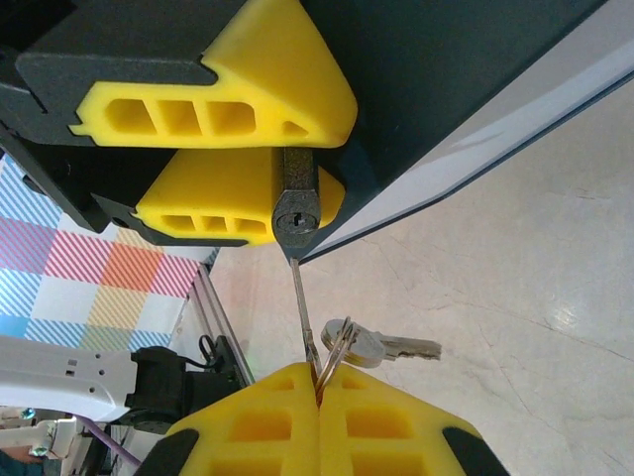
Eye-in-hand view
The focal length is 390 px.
**What is the depth value of the surface at <131, 114> (centimeters)? Round it.**
9cm.

**What is the depth value of the padlock at <295, 203> (centimeters)? Round it.**
10cm.

**What is the depth value of the surface at <583, 207> (centimeters)? Round it.**
23cm.

